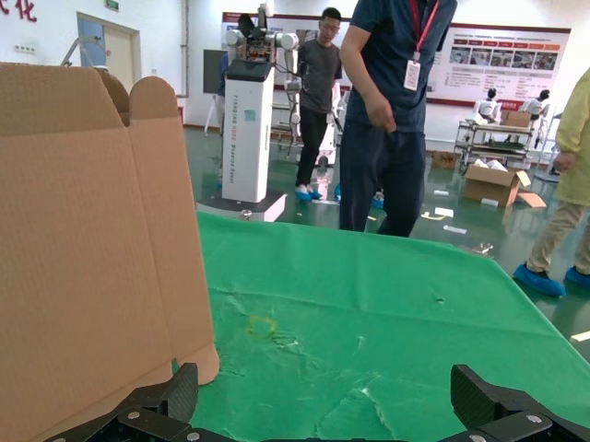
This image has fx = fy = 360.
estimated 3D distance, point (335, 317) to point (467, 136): 5.3 metres
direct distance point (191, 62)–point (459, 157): 4.6 metres
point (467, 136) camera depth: 5.0 metres
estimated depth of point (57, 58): 4.6 metres
